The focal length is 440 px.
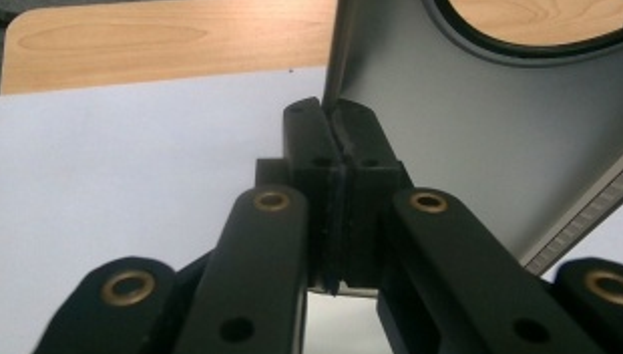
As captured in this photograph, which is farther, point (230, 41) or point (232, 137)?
point (230, 41)

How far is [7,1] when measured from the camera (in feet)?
3.730

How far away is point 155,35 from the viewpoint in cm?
33.6

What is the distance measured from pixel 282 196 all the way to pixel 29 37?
33.6 centimetres

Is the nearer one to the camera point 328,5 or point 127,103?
point 127,103

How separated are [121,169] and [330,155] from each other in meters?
0.204

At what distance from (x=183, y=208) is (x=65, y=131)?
9.2cm

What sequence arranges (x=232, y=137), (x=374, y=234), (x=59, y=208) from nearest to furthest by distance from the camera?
(x=374, y=234), (x=59, y=208), (x=232, y=137)

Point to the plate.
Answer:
[495, 135]

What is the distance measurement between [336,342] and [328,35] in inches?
9.52

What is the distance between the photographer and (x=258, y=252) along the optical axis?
0.067 meters

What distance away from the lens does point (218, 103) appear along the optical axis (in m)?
0.290

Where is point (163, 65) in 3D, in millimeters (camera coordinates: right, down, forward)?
(-112, -84, 325)

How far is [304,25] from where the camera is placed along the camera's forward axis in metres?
0.361

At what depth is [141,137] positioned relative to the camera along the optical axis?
0.270 meters

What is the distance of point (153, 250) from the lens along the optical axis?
0.239 metres

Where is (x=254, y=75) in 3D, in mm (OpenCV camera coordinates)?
(-41, -71, 305)

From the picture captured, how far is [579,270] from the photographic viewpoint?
0.217 ft
